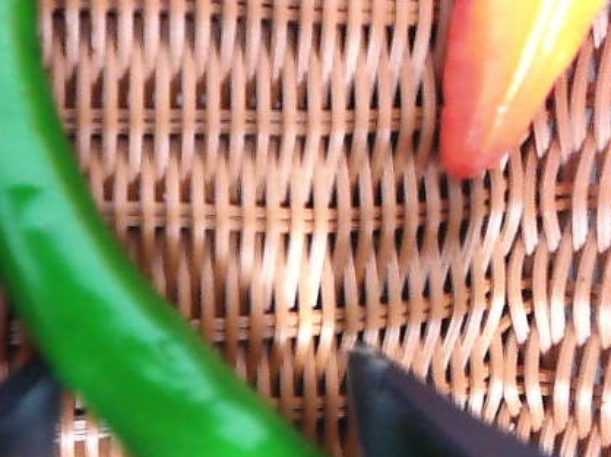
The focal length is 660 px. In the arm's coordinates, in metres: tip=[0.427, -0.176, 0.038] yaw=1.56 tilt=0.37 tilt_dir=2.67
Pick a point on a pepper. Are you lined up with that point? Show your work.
Pepper: at (79, 304)
Going straight down, the gripper lands at: (207, 365)
Offset right in the picture: about -0.024 m
Offset up in the picture: about 0.016 m
Picture right, in the arm's axes = (cos(yaw), sin(yaw)) = (cos(1.56), sin(1.56)) = (0.011, 1.000)
Picture up, in the arm's axes = (-sin(yaw), cos(yaw)) = (-1.000, 0.011)
Move = offset right * picture right + offset up * picture up = -0.024 * (0.011, 1.000) + 0.016 * (-1.000, 0.011) = (-0.016, -0.024) m
New position = tip + move = (0.427, -0.176) + (-0.016, -0.024) = (0.411, -0.200) m
Distance to move = sqrt((-0.016)^2 + (-0.024)^2) = 0.029 m
Lined up (within 0.02 m)? 0.029 >= 0.02, so no
